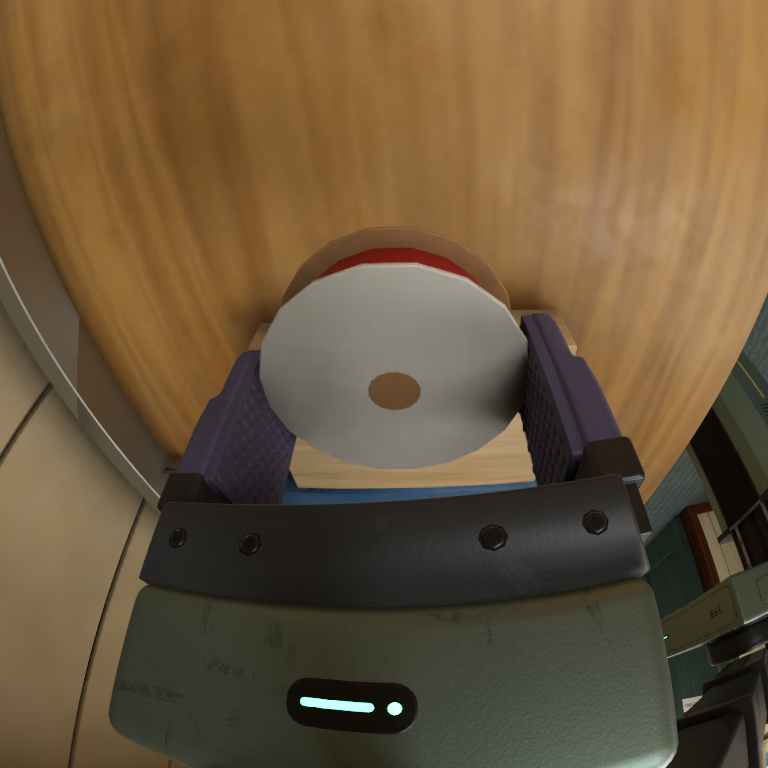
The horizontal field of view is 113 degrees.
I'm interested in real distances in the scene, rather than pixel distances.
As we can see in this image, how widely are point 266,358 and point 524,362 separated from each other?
0.075 m

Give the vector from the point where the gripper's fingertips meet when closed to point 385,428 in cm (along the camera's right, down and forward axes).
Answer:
(-0.4, 1.8, -0.1)

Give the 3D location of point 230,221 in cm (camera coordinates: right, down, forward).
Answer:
(-9.9, -10.5, 22.5)

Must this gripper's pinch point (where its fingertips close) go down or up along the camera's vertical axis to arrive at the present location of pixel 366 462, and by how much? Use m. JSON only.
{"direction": "down", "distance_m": 0.032}

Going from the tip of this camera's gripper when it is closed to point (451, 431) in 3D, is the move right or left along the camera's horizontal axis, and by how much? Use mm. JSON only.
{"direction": "right", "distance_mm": 18}

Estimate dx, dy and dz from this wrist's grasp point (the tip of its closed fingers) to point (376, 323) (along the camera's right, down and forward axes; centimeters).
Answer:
(-0.6, -1.3, -3.0)

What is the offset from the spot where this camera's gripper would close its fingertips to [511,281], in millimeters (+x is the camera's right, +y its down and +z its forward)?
(82, -66, 117)

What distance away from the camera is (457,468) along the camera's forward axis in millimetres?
319

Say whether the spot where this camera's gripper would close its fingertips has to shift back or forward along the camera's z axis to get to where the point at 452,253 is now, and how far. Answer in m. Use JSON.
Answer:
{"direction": "back", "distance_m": 0.018}

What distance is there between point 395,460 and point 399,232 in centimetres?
8.0

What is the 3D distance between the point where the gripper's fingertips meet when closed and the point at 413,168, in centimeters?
14.0

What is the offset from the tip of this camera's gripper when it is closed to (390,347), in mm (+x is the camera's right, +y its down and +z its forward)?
(-3, -7, -25)

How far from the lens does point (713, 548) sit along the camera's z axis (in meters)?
2.010

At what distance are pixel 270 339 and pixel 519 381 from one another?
2.91 inches

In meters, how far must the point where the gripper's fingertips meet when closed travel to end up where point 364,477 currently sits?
0.219

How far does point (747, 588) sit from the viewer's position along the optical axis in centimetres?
36.8

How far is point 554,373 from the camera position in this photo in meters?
0.092

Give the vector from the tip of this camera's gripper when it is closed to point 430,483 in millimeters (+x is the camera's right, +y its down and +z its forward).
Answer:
(37, 91, 204)

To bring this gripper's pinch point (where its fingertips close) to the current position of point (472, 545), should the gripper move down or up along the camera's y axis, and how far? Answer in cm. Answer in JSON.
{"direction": "down", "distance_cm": 2.9}

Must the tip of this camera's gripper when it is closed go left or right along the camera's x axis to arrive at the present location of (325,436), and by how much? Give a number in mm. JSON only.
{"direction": "left", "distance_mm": 25}
